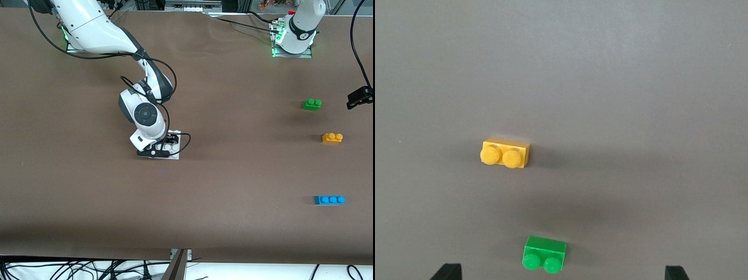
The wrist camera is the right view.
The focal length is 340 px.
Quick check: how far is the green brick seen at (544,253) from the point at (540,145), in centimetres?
Approximately 16.7 cm.
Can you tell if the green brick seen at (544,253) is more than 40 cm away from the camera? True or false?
True.
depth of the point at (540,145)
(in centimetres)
Approximately 53.6 cm.
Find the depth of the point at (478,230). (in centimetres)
Approximately 56.8 cm.
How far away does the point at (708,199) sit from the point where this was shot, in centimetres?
Approximately 53.3 cm.
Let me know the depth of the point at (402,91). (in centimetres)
Approximately 53.7 cm.
